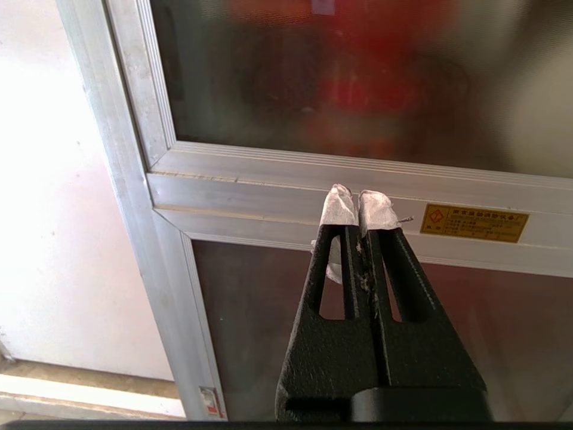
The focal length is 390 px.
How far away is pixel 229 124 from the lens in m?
0.34

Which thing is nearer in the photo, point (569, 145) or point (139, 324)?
point (569, 145)

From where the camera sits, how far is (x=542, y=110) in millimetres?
288

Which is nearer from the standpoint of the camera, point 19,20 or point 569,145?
point 569,145

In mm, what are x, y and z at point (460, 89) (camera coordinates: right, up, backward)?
(137, 99, -290)

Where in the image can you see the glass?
(359, 78)

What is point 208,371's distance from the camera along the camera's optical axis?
55.3 centimetres

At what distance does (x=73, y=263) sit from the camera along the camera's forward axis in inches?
32.31

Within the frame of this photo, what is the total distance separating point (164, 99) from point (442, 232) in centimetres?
27.6

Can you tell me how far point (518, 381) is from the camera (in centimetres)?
46.1

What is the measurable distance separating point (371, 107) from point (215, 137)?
5.48 inches

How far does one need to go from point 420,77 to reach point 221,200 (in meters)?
0.21

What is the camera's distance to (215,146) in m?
0.35

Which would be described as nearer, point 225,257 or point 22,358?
point 225,257

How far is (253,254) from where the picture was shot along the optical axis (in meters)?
0.41

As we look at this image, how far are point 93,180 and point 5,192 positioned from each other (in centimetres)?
18.8

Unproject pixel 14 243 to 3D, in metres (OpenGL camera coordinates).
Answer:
(-0.547, -0.058, -0.815)

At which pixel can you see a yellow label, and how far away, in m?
(474, 223), 0.339 m

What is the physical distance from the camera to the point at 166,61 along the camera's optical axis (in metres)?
0.32
